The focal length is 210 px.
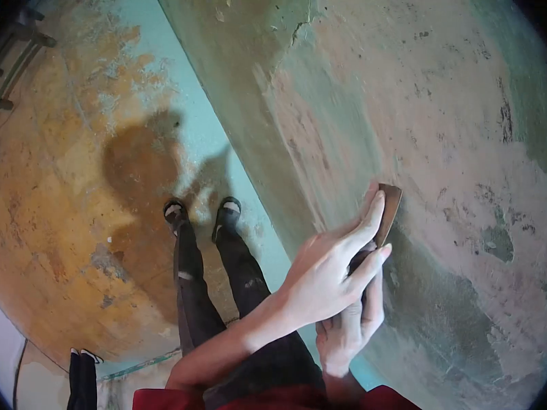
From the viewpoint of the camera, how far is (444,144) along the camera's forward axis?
0.11 meters

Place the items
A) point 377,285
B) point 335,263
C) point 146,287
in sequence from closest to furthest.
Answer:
1. point 335,263
2. point 377,285
3. point 146,287

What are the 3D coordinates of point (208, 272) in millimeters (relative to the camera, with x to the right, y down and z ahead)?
(-382, 399, 1156)

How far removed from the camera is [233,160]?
3.280ft

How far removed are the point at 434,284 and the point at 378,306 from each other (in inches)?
3.24

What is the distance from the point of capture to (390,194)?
0.19m

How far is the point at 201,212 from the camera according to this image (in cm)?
103.8

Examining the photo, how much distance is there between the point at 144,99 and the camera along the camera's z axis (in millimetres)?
741

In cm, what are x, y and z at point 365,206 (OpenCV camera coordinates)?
(9.8, 0.1, 20.8)

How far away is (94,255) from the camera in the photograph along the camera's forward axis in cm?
82.2

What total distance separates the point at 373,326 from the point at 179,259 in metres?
0.64

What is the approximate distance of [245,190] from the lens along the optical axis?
1.08 metres

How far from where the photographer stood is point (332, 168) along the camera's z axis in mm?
298

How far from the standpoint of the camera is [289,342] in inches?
17.98

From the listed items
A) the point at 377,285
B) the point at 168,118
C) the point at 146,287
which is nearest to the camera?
the point at 377,285

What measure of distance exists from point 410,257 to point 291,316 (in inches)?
6.52

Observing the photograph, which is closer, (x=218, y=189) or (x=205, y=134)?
(x=205, y=134)

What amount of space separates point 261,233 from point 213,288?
1.496 ft

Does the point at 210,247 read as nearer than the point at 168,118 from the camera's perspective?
No

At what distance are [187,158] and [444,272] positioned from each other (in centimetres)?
100.0

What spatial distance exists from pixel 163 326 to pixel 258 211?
3.473ft

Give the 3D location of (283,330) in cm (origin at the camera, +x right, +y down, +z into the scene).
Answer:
(1.1, 12.9, 18.9)
